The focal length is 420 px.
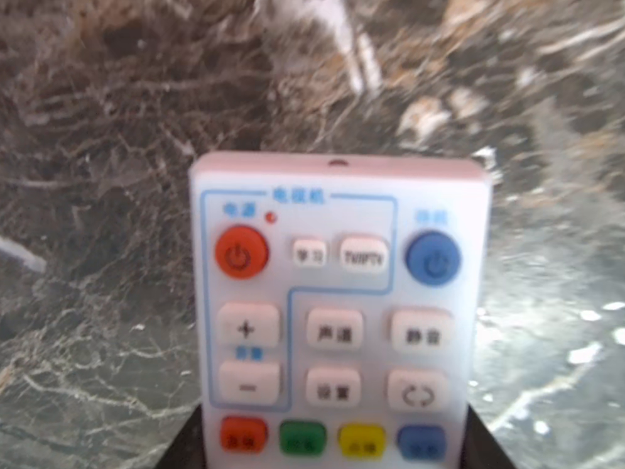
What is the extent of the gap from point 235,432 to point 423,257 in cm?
4.4

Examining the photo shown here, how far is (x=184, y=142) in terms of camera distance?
0.419 feet

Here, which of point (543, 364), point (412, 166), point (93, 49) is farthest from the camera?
point (543, 364)

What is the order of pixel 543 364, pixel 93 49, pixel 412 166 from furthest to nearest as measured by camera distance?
pixel 543 364
pixel 93 49
pixel 412 166

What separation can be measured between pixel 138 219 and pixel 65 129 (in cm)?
3.2

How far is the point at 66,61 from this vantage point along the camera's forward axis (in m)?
0.122

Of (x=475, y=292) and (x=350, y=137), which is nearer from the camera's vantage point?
(x=475, y=292)

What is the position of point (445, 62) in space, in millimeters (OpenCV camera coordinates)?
(41, -50, 124)

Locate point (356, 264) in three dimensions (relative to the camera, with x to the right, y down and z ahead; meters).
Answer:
(0.007, 0.004, 0.069)

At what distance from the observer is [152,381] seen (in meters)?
0.145

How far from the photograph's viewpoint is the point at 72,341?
141 millimetres

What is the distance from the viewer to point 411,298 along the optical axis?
7.0 cm

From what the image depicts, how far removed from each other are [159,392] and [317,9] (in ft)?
0.406

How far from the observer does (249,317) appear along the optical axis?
0.073m

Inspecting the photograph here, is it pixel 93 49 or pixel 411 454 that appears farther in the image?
pixel 93 49

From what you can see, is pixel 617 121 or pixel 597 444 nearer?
pixel 617 121

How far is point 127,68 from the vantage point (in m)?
0.123

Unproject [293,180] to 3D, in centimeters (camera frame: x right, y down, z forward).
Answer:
(-0.3, -0.8, 6.6)

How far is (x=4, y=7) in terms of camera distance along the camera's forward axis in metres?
0.118

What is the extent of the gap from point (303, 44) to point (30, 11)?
0.079 meters

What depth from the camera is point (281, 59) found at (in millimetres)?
123

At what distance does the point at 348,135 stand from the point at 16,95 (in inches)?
3.87

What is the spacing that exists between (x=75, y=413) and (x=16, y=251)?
0.052 metres
